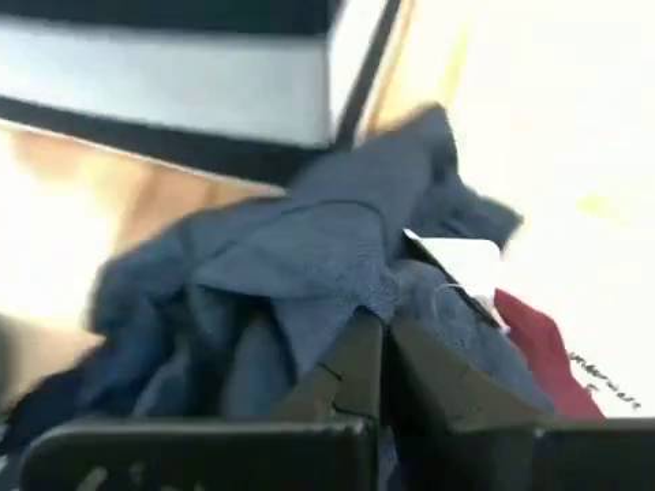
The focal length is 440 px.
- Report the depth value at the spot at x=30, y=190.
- Approximately 28.5 centimeters
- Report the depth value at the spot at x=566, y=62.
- Approximately 28.6 centimeters
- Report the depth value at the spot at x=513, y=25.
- Approximately 29.7 centimeters
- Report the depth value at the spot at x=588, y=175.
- Approximately 26.1 centimeters
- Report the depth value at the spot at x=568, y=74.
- Approximately 28.3 centimeters
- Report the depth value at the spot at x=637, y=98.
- Approximately 27.4 centimeters
